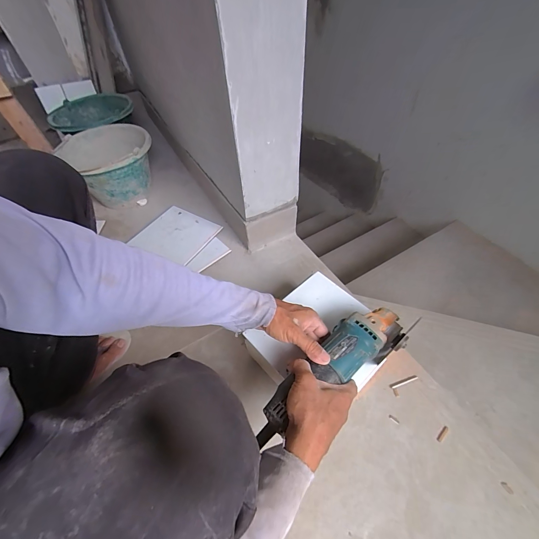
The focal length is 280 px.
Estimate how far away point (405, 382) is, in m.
0.529
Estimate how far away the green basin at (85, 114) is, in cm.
96.0
